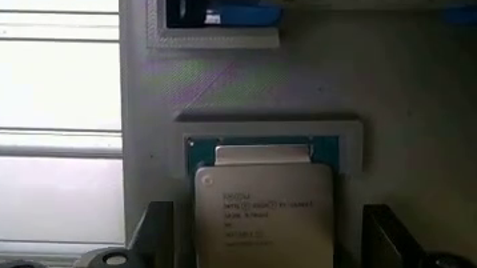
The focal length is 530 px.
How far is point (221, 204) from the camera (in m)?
0.158
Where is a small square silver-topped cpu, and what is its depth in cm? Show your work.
Location: (265, 216)
Endpoints: (195, 223), (333, 223)
Size in the image = 333 - 195 = 138 px
True size ≈ 4.2 cm
Depth = focal length * true size / size in the image = 530 * 4.2 / 138 = 16.1 cm
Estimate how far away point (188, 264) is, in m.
0.165
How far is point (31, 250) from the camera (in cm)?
18.2
